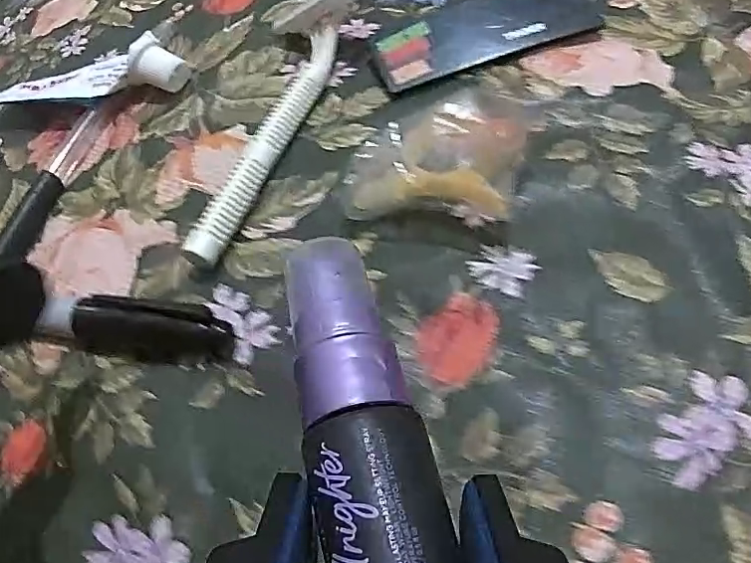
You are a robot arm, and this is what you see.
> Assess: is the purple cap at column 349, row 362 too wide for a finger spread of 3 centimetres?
No.
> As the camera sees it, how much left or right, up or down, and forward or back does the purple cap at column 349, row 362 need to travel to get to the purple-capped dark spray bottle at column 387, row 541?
0.7 centimetres to the right / 2.9 centimetres down / 2.1 centimetres back.
